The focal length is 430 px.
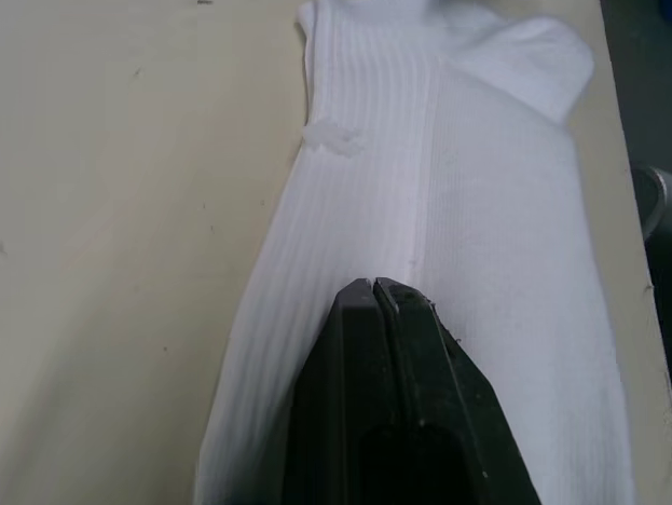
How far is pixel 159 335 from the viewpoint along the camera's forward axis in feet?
0.307

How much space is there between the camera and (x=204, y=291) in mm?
98

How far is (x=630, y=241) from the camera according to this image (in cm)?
12.0

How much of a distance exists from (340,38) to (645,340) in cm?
12.2

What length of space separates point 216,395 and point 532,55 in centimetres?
14.8

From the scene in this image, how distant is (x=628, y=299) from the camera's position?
10.9 cm

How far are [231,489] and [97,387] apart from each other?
0.131 ft

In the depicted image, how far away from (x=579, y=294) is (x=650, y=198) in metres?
0.230

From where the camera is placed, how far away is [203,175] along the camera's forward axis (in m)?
0.118

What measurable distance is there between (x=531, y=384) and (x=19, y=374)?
0.358 ft

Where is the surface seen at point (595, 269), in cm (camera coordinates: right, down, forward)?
(6.9, 0.4, 11.1)

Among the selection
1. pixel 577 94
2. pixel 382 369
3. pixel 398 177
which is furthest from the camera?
pixel 577 94

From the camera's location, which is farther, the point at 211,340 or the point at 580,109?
the point at 580,109

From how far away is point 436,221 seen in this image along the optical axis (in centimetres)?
10.7

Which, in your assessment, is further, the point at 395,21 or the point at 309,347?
the point at 395,21

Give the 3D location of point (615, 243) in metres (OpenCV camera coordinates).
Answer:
(0.079, -0.003, 0.118)

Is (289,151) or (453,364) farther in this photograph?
(289,151)

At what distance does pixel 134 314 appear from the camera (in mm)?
98

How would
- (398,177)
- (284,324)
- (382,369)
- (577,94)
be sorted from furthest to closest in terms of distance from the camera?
(577,94), (398,177), (284,324), (382,369)

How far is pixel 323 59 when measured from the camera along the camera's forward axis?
5.13 inches

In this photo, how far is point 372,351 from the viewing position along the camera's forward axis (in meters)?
0.064

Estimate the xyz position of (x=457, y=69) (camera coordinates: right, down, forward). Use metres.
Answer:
(0.038, -0.058, 0.133)

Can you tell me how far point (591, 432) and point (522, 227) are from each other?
1.93 inches
